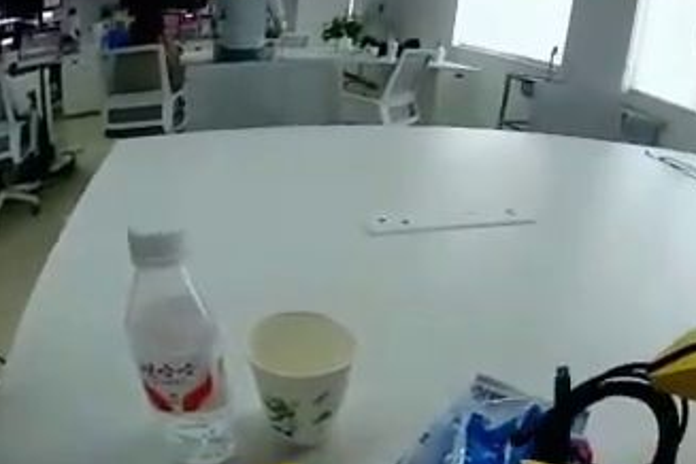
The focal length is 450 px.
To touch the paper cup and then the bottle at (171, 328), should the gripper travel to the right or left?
left
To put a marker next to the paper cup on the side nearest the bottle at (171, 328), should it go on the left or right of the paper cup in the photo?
left
